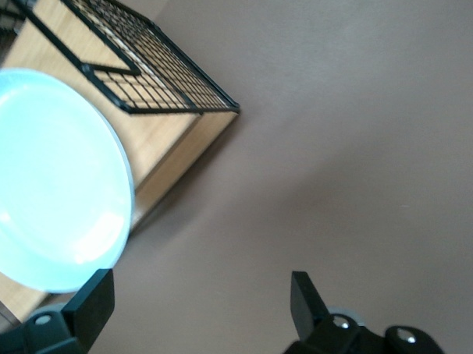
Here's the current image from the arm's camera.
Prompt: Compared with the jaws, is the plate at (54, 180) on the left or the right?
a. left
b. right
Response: a. left

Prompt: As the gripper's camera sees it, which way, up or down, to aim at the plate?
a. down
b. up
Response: b. up

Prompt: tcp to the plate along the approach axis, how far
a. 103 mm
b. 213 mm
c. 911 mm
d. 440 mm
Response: a. 103 mm

